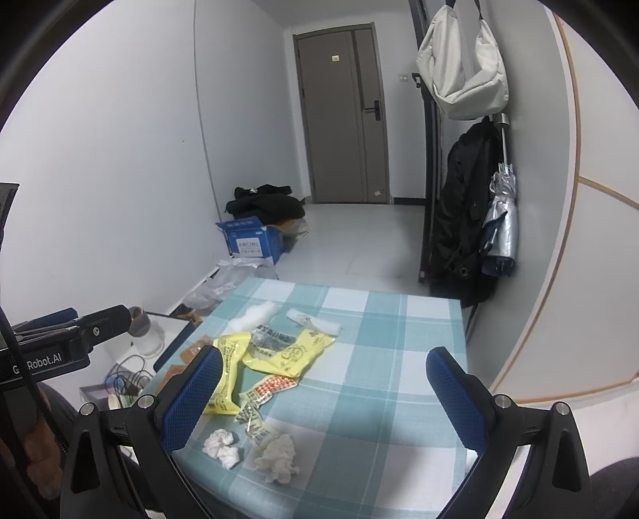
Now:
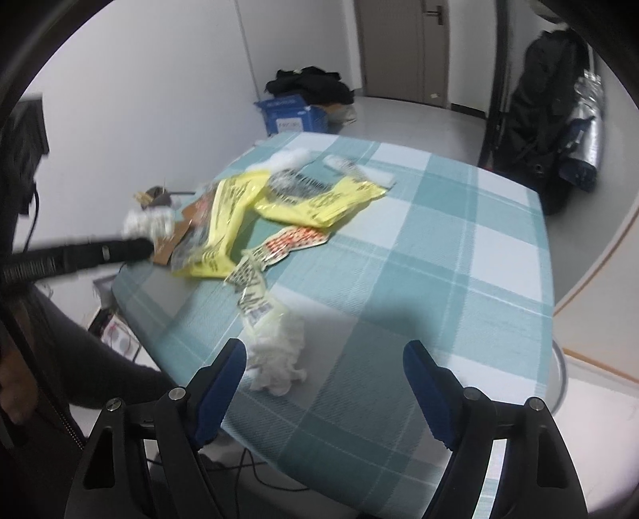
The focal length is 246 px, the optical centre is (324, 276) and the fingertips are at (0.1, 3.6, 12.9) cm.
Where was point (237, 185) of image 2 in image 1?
[227, 344]
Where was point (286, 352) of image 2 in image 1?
[285, 458]
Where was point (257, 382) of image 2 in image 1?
[269, 477]
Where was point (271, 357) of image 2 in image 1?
[276, 462]
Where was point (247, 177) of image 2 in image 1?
[234, 337]
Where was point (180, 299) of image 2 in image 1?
[199, 428]
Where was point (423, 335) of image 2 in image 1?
[369, 436]
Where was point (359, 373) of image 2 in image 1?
[333, 464]
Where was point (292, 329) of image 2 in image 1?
[285, 445]
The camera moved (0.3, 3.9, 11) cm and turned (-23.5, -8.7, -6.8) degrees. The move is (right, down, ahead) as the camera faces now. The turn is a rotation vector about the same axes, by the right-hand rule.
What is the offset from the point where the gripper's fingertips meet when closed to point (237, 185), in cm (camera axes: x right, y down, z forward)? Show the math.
Same point in image 1: (227, 344)
Lens distortion: too large to triangulate
Estimated depth ≈ 22.8 cm
Right of the camera ≈ -8.9 cm
Down from the camera ≈ -9.3 cm
Offset = (right, down, depth) − fingertips = (-8.9, -9.3, 22.8) − (0.1, 3.6, 12.9) = (-9.0, -12.9, 9.9) cm
Between the fingers? no
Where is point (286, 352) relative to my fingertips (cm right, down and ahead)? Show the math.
Same point in image 1: (285, 458)
Lens distortion: too large to triangulate
Estimated depth ≈ 14.5 cm
Right of the camera ≈ -2.3 cm
Down from the camera ≈ 4.7 cm
Offset = (right, down, depth) − fingertips = (-2.3, 4.7, 14.5) − (0.1, 3.6, 12.9) = (-2.4, 1.1, 1.6) cm
Between the fingers? maybe
